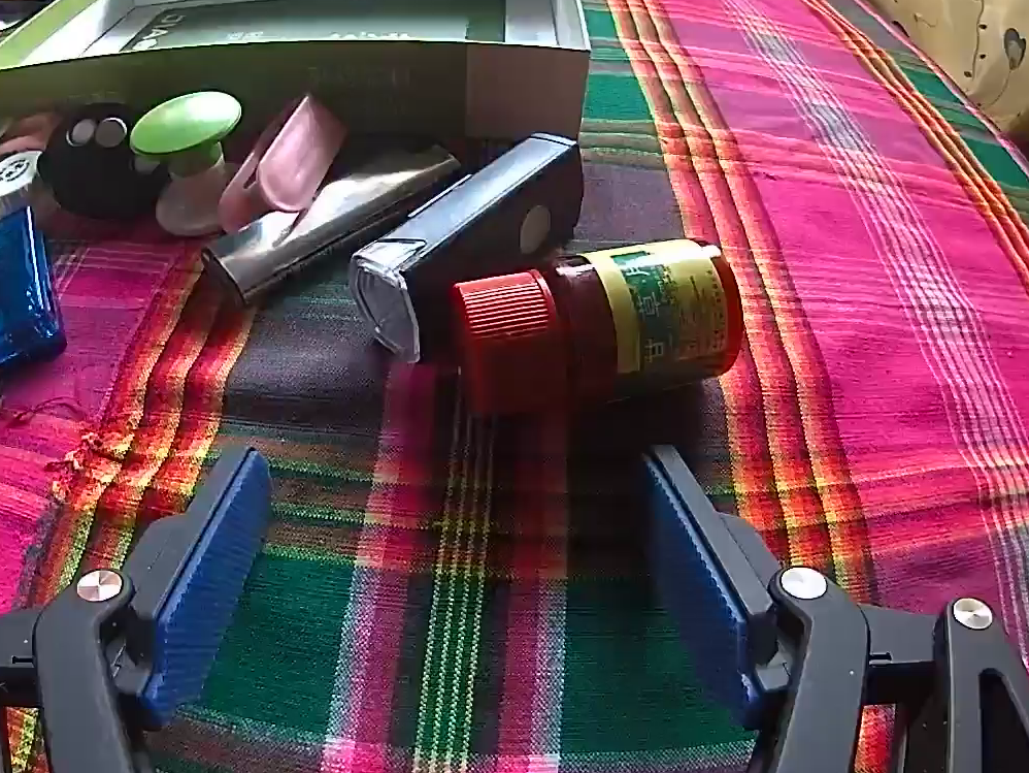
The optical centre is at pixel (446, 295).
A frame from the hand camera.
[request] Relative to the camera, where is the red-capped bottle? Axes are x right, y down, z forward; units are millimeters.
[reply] 28, 6, 116
